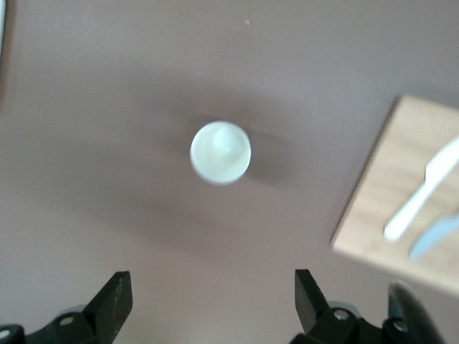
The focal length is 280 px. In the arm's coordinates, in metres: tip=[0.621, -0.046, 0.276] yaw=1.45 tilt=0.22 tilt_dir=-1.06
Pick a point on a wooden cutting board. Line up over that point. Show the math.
Wooden cutting board: pixel (419, 127)
Spot straight below the gripper: (254, 168)
Error right in the image ≈ 0.222 m
Error up in the image ≈ 0.066 m
Image right, in the arm's axes = (cos(yaw), sin(yaw)) = (cos(1.45), sin(1.45)) = (0.121, 0.993)
Image up, in the arm's axes = (-sin(yaw), cos(yaw)) = (-0.993, 0.121)
Move = error right · image right + error up · image up = 0.222 · (0.121, 0.993) + 0.066 · (-0.993, 0.121) = (-0.039, 0.228) m
New position = tip + move = (0.621, -0.046) + (-0.039, 0.228) = (0.582, 0.182) m
Distance to move = √((-0.039)² + 0.228²) = 0.231 m
Already lined up (within 0.02 m)? 0.231 ≥ 0.02, so no
